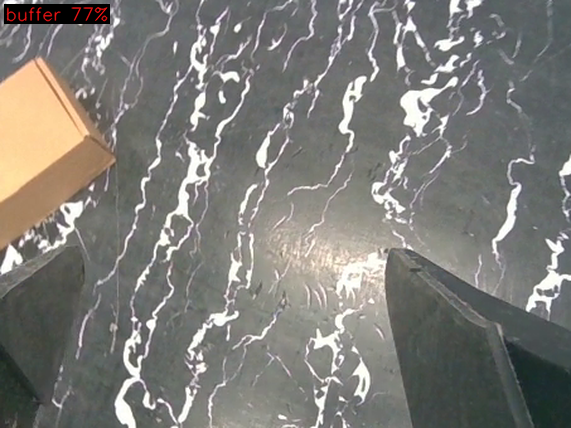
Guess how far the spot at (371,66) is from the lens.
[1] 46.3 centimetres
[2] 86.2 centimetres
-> 1
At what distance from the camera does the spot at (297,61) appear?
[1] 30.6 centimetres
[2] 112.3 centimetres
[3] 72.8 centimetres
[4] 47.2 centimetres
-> 4
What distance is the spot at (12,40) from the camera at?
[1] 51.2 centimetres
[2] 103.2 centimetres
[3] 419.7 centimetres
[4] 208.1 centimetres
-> 1
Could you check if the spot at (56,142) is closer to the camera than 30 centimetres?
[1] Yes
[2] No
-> 2
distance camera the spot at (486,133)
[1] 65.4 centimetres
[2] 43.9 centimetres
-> 2
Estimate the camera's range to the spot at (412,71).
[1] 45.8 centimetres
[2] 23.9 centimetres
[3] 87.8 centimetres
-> 1
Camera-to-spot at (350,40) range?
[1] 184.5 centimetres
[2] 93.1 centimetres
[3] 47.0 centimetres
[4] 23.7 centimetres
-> 3
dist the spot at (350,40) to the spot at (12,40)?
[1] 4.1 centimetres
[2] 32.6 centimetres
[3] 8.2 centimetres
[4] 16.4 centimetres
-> 2
